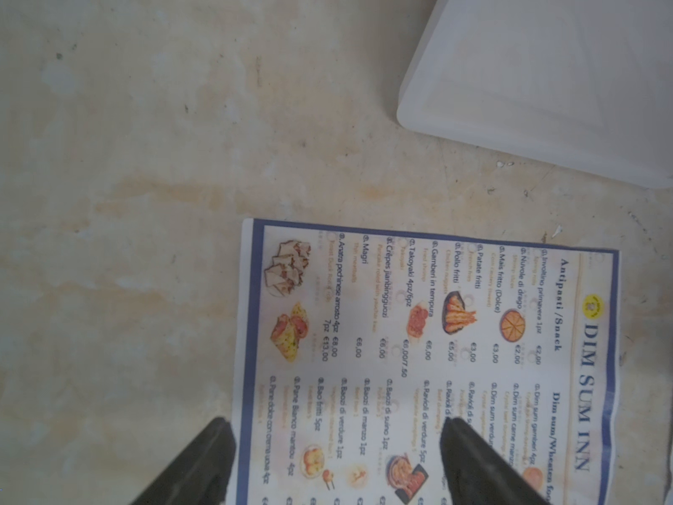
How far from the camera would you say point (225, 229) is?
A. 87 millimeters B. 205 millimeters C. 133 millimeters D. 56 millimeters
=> C. 133 millimeters
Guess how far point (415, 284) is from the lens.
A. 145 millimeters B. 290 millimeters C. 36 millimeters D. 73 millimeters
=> A. 145 millimeters
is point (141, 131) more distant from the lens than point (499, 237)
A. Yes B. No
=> B. No
